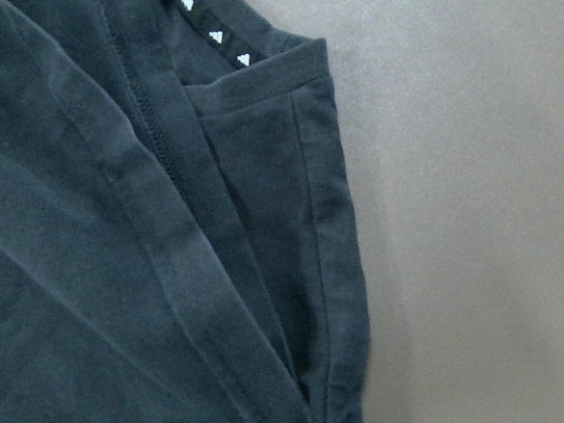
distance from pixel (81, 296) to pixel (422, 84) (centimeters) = 15.5
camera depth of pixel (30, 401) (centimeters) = 17.1
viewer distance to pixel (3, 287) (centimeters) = 18.5
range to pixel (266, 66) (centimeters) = 17.5
